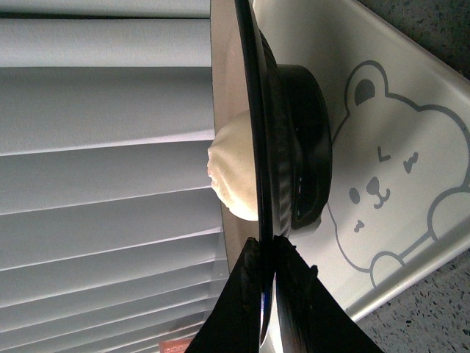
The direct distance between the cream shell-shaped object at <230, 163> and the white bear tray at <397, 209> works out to 9 cm.
